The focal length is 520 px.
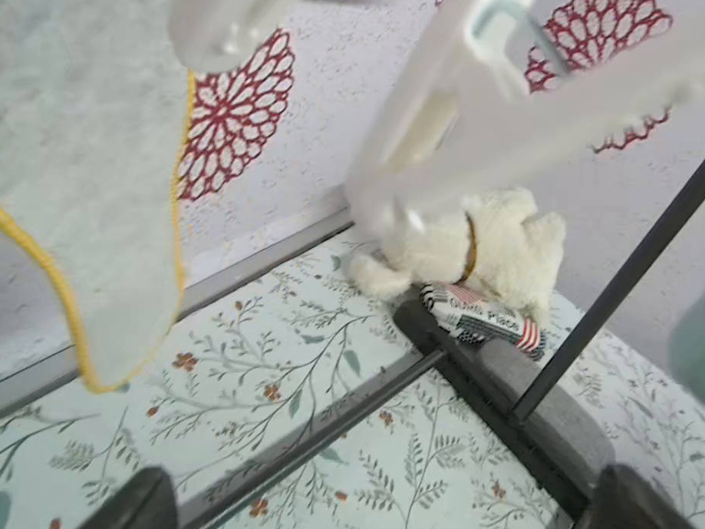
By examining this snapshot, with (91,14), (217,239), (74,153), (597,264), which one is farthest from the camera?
(597,264)

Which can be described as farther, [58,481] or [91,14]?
[58,481]

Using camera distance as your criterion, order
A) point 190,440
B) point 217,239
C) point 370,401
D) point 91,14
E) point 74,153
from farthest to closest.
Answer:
point 217,239
point 370,401
point 190,440
point 74,153
point 91,14

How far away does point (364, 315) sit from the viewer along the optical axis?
1.820 ft

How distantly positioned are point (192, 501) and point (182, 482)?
14mm

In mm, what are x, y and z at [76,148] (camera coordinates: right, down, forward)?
(-88, -36, 171)

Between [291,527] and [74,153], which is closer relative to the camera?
[74,153]

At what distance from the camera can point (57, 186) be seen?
0.17 metres

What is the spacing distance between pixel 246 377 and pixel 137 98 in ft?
1.03

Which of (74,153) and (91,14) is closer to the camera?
(91,14)

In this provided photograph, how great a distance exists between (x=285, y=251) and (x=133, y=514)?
50.0cm

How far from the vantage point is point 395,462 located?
0.45 metres

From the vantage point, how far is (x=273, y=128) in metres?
0.49

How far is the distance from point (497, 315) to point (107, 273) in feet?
1.48

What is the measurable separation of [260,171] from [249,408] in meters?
0.21

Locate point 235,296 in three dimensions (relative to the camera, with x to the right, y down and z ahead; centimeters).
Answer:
(-11.1, 2.6, 51.6)

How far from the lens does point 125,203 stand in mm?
197

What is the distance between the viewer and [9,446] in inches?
14.43

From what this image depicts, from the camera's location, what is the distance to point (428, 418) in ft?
1.61

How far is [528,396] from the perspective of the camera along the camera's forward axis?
49.4cm

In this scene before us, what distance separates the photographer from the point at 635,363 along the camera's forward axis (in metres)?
0.66

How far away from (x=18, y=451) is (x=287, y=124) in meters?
0.31

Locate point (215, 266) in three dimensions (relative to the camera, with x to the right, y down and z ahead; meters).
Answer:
(-0.134, -0.002, 0.526)
